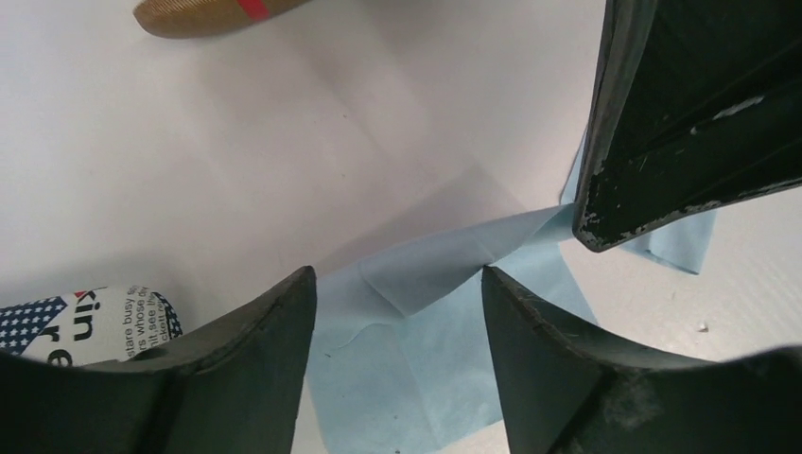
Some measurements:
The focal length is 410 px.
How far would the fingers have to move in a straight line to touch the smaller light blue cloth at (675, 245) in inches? 5.4 inches
